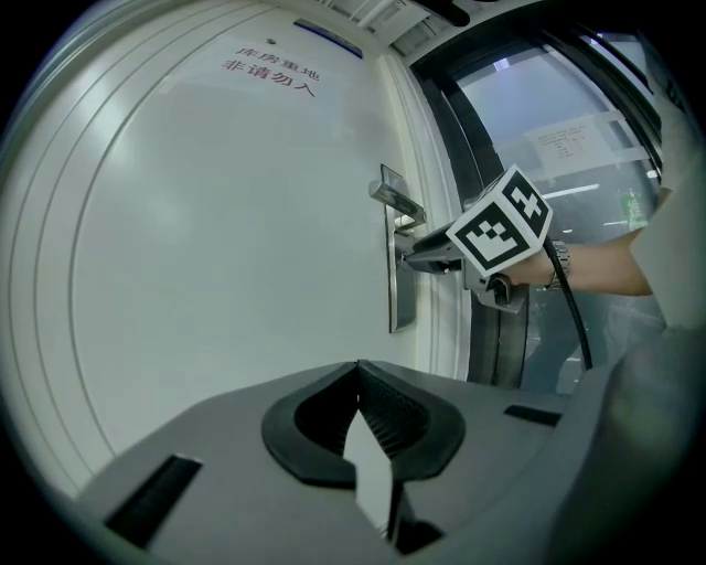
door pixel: (222, 243)
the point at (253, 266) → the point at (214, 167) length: 12.8 cm
